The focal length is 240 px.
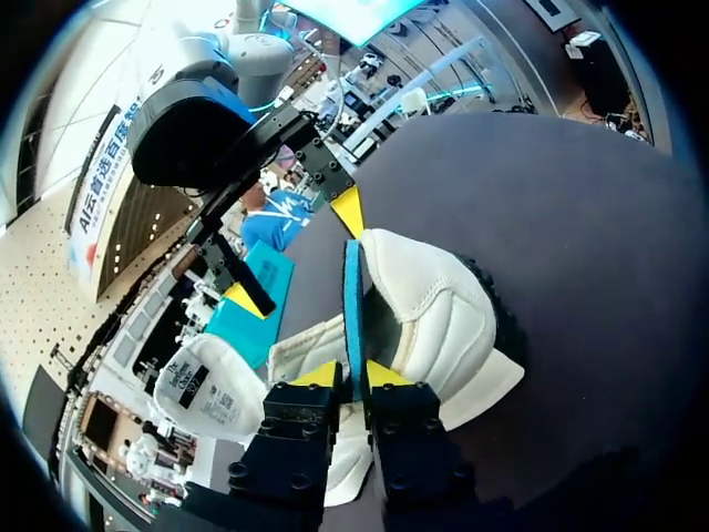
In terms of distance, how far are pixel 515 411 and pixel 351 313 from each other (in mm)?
123

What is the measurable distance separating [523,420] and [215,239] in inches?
9.77

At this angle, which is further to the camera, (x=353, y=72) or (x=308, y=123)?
(x=353, y=72)

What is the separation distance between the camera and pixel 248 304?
16.0 cm

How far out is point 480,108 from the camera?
198.8 centimetres

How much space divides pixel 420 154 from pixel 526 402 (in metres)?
0.49

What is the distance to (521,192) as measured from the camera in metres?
0.19

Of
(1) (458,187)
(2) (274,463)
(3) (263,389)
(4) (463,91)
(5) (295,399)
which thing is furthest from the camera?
(4) (463,91)

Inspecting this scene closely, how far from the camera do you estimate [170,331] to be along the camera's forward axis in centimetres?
467.6

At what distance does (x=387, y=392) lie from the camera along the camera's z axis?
8.2 centimetres

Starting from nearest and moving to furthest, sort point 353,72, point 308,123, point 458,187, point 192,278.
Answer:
point 308,123
point 458,187
point 353,72
point 192,278

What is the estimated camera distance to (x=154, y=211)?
5.26 m

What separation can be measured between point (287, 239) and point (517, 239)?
1341 mm

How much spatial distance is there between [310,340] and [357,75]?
9.459ft

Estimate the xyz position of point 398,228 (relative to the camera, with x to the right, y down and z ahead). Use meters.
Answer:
(0.070, -0.065, 0.349)

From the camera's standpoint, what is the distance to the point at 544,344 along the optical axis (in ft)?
0.36

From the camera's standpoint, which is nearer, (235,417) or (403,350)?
(403,350)

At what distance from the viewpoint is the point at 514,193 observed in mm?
194

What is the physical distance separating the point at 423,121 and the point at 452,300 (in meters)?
0.71

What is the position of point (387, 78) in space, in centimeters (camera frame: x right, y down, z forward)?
(69.3, -383.6, 344.0)

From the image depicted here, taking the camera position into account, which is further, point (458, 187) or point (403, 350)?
point (458, 187)

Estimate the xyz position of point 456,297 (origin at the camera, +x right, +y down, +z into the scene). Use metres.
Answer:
(0.047, 0.012, 0.097)

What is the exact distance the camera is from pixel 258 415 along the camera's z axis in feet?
0.46
